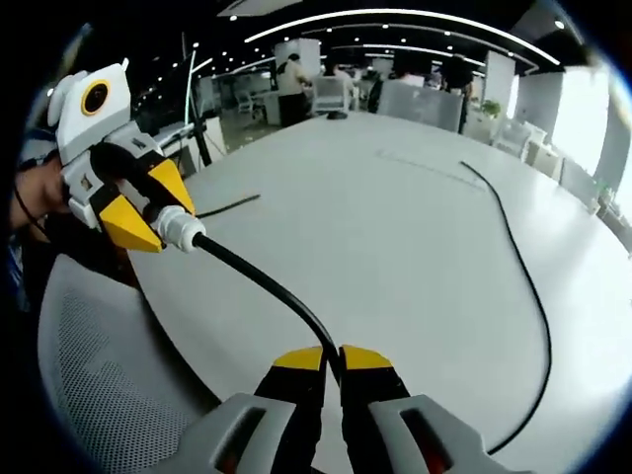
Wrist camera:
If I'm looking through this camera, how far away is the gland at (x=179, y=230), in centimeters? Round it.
Estimated at 9 cm.
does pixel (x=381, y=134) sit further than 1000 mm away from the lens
no
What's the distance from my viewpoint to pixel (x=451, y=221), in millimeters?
306 mm.
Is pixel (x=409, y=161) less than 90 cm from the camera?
yes
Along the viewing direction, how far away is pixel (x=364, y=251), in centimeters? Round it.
It's about 27 cm away.
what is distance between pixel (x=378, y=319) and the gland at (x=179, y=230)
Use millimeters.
Best guess: 194 mm.
